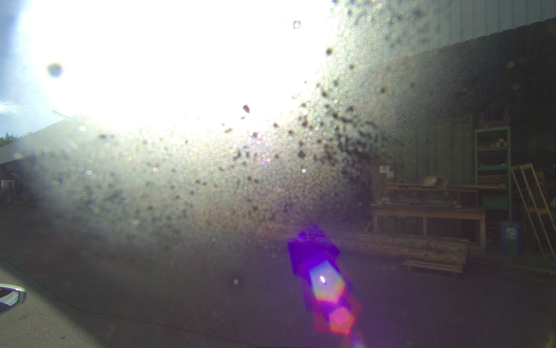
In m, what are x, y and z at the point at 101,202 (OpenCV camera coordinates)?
(-10.03, 1.25, 16.13)

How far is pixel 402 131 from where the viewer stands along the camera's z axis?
7662 millimetres

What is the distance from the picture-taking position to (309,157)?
1123 centimetres

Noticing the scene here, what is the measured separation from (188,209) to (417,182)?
28.1ft

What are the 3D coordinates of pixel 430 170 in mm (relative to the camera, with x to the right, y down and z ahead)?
(3883, -221, 7251)

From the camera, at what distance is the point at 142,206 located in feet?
50.9

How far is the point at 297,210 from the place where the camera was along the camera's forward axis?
9.27m

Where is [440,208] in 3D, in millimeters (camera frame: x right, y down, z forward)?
(3395, 590, 5969)

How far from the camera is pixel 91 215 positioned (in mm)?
13944

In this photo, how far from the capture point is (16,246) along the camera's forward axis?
6.98m

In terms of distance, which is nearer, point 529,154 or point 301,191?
point 301,191

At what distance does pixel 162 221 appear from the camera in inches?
438

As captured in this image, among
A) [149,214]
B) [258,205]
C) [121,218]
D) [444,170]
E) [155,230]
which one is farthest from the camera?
[149,214]

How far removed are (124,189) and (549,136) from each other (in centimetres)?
2293

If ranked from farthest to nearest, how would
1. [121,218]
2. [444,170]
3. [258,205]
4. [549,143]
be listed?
[549,143] → [121,218] → [258,205] → [444,170]

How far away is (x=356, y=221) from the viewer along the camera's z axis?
957 centimetres

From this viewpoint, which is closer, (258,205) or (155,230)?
(155,230)

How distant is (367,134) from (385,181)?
35.0 feet

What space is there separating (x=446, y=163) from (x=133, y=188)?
14467mm

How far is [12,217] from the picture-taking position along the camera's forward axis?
13.5 meters

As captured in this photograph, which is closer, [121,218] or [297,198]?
[297,198]

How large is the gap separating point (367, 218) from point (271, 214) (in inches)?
145

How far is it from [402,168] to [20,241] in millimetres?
10271
